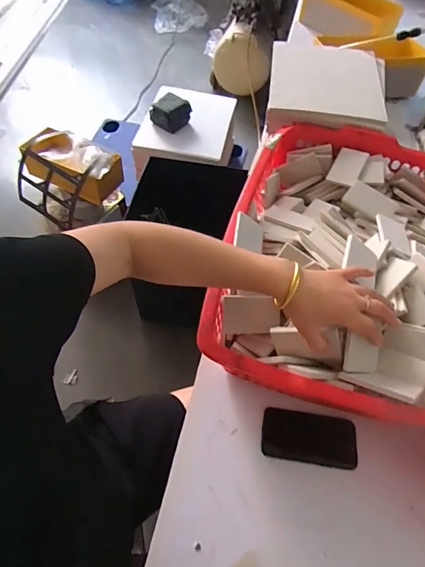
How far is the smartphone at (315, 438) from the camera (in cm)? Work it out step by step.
Opposite edges: (261, 431), (357, 446)
Real size parallel to the image plane ~ 15.4 cm
Size in the image = sqrt((357 - 261)**2 + (446 - 431)**2) = 97 px
Focal length ~ 370 px
Distance from the camera = focal length * real size / size in the image = 370 * 15.4 / 97 = 58.7 cm
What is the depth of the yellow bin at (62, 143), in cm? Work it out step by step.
Opposite edges: (21, 145), (120, 185)
Real size parallel to the image plane ~ 36.0 cm
Size in the image = sqrt((120 - 21)**2 + (185 - 145)**2) = 107 px
Distance from the camera = focal length * real size / size in the image = 370 * 36.0 / 107 = 124.5 cm
